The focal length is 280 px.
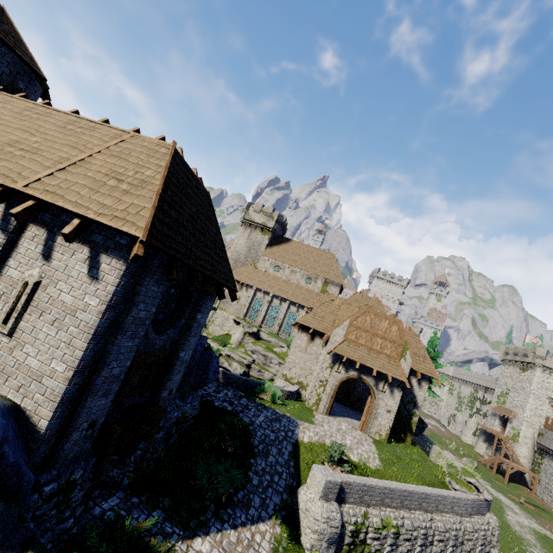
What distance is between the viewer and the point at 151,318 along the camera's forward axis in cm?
792

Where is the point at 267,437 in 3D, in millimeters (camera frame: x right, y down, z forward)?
(-486, 8633, 14812)

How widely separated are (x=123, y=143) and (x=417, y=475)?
22.9 metres

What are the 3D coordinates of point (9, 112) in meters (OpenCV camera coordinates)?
(-8.52, -5.21, 8.80)

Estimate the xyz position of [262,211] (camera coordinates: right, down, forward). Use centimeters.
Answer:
(-263, -1205, 5109)

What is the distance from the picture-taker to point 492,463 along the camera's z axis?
5103cm

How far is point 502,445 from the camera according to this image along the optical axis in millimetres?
51656

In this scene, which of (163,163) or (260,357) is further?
(260,357)

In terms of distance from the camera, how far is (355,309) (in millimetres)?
26016

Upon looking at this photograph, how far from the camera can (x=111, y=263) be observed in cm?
620

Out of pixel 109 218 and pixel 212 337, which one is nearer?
pixel 109 218

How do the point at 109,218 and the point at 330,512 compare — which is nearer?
the point at 109,218

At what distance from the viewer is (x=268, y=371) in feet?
96.0

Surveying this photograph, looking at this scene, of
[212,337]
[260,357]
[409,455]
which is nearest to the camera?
[409,455]

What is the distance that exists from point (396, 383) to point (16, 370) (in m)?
22.2

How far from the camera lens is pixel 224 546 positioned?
8922mm

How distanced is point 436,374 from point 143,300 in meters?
24.9

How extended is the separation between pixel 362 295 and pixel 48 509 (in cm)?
3145

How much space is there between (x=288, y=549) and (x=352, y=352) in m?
13.2

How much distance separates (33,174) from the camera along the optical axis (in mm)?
6723

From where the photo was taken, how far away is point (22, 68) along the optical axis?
12.8 m

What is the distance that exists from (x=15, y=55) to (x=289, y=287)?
38.2m

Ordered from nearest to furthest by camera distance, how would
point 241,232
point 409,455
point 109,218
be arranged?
point 109,218 < point 409,455 < point 241,232
